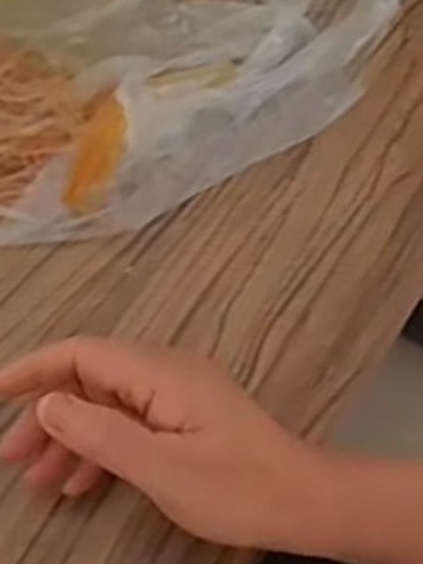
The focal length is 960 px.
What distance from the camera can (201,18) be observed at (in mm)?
566

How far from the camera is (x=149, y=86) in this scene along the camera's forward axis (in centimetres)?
53.9

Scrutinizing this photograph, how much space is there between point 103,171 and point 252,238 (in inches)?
3.65

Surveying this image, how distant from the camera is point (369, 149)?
544 mm

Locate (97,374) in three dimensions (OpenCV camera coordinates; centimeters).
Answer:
(-4.8, 3.8, 41.3)

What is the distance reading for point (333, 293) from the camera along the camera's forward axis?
49.8 centimetres

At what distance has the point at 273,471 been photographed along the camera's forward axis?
0.395m

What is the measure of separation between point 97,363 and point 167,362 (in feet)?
0.099

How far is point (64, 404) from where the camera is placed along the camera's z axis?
398 mm

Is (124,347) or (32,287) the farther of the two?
(32,287)

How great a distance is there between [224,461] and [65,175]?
0.704 ft

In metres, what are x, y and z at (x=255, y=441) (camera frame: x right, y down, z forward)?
(0.018, 0.064, 0.399)

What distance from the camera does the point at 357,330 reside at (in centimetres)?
48.9

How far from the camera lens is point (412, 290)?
504 mm

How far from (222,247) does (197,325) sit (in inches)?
1.89

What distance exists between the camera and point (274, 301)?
1.639ft

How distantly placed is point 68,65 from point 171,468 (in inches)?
11.57

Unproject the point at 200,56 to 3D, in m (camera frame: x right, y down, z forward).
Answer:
(-0.007, -0.135, 0.565)

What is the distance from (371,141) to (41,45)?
8.02 inches

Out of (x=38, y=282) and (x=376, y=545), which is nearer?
(x=376, y=545)
